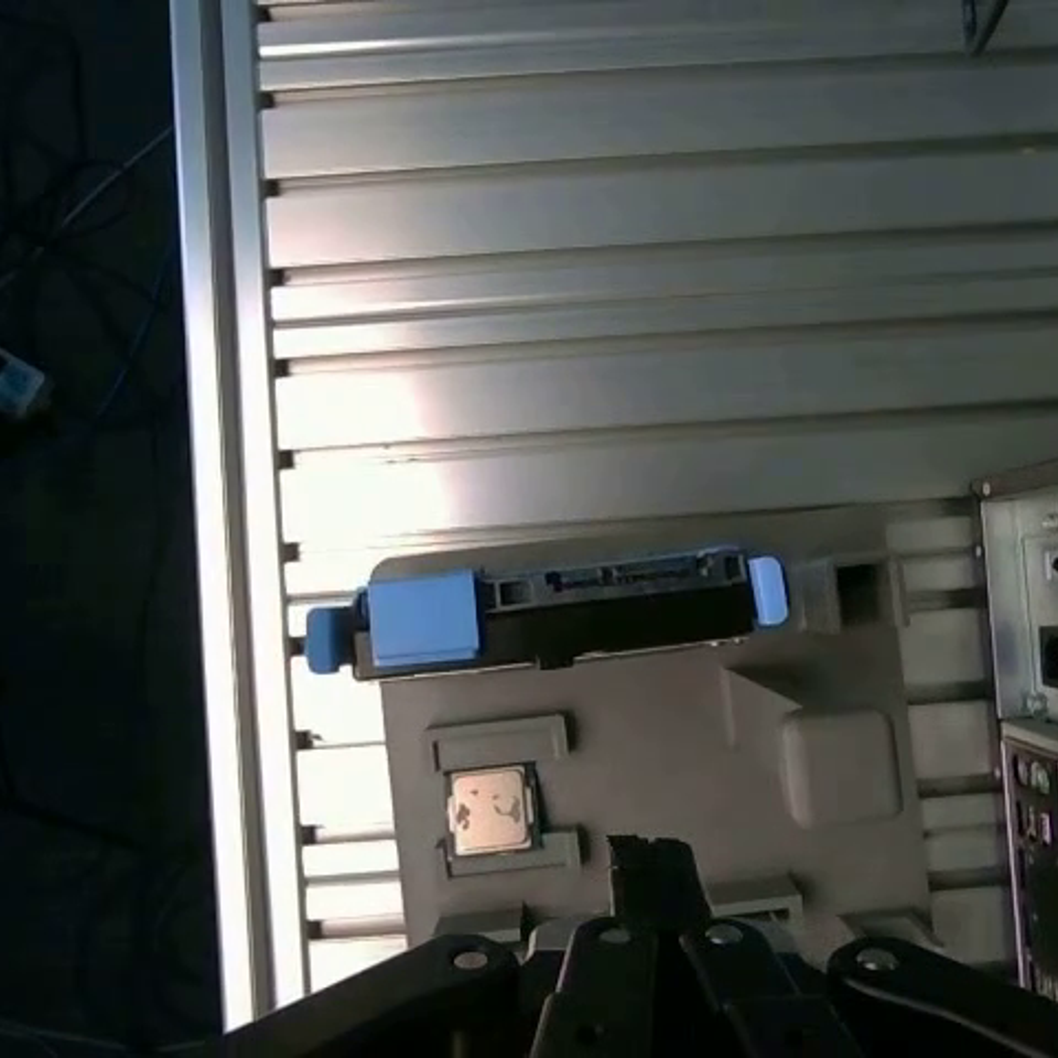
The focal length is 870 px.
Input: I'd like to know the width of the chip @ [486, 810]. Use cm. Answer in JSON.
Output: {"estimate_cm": 3.5}
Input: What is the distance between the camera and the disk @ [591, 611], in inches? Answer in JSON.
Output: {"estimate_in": 8.5}
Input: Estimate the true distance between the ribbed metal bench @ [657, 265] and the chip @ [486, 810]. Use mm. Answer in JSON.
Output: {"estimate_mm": 241}
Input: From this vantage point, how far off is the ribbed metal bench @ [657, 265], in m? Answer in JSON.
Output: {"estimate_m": 0.380}
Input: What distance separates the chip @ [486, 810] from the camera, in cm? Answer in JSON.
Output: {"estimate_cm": 35.2}
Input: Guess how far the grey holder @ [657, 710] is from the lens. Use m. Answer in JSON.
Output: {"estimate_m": 0.364}
